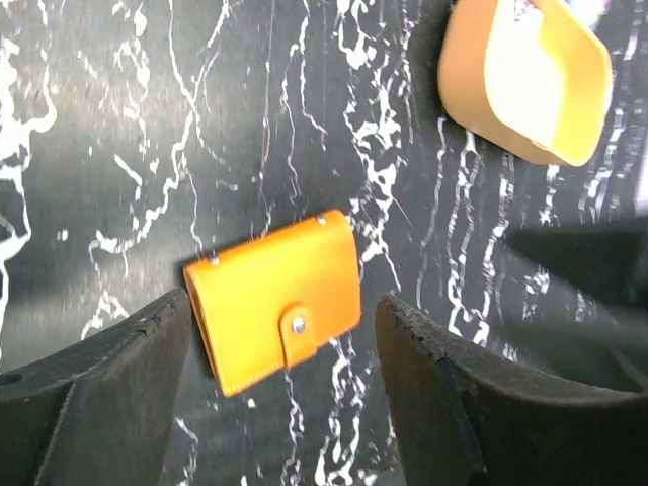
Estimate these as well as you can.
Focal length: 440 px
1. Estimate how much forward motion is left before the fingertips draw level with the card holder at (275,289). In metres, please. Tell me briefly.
0.056 m.
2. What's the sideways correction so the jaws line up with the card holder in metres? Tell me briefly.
It comes to 0.004 m to the left.
